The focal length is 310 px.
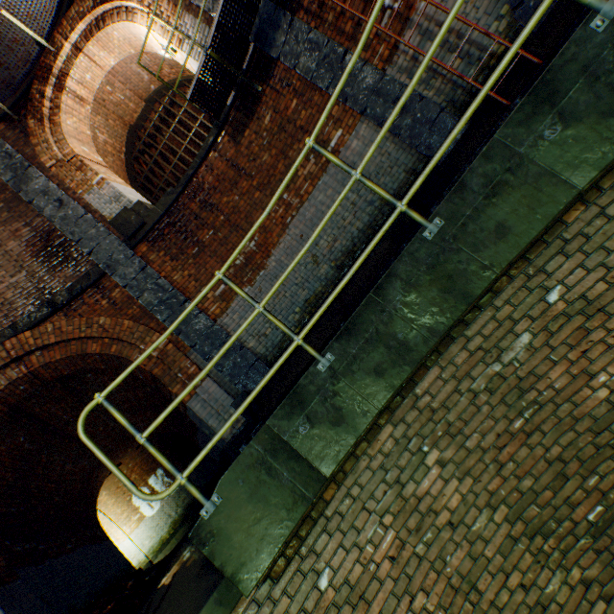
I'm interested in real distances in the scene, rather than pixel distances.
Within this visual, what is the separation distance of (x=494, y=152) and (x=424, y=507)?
300 centimetres

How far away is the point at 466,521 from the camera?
2742mm

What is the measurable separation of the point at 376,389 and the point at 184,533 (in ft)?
60.6

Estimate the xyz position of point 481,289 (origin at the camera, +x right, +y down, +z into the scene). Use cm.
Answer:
(138, -14, 244)

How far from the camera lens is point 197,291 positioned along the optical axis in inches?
257

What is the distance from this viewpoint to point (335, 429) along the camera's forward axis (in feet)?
8.63

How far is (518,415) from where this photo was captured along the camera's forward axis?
2762 millimetres

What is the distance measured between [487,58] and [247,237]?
4722 millimetres

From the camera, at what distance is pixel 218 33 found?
205 inches

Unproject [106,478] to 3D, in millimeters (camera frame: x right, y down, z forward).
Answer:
(-9288, 7914, 14188)

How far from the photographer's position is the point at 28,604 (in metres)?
4.41

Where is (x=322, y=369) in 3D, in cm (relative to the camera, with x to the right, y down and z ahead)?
(14, 55, 270)

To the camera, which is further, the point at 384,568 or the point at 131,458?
the point at 131,458

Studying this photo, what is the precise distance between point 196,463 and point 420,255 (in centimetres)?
249

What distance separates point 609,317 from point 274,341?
4924mm

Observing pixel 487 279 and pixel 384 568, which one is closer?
pixel 487 279

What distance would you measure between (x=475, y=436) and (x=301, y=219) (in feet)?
16.0

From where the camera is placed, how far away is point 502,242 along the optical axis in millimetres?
2330

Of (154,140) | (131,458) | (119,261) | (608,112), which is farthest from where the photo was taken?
(131,458)

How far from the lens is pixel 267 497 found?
246 centimetres

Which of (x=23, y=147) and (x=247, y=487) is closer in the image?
(x=247, y=487)

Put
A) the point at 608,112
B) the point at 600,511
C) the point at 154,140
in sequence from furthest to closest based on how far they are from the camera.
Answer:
the point at 154,140, the point at 600,511, the point at 608,112

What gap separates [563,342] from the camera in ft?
8.57
